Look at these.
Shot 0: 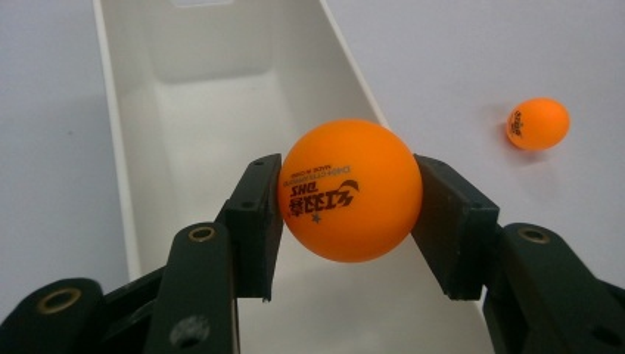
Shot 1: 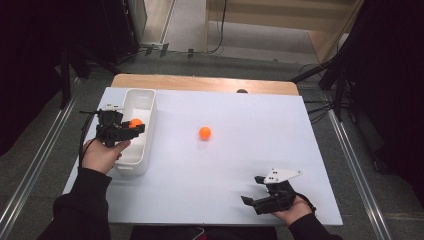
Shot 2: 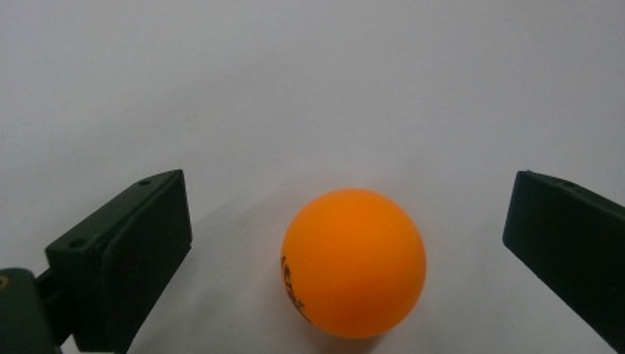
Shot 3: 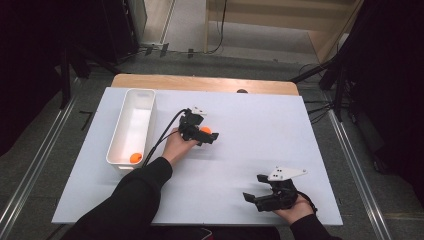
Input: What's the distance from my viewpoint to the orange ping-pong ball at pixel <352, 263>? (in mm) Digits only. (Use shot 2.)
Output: 77
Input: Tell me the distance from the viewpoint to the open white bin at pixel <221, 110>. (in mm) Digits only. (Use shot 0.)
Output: 226
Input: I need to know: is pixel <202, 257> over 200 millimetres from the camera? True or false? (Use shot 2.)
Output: False
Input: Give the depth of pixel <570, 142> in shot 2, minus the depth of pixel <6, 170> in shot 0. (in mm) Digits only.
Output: -36
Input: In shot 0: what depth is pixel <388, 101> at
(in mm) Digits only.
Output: 260
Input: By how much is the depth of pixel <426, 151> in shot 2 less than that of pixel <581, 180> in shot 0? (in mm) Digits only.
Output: 116
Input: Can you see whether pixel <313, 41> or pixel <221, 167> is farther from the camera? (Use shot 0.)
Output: pixel <221, 167>
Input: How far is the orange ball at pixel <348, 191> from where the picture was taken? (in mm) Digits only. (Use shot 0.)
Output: 79
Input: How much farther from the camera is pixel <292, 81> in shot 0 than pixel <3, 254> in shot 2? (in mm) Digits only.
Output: 120
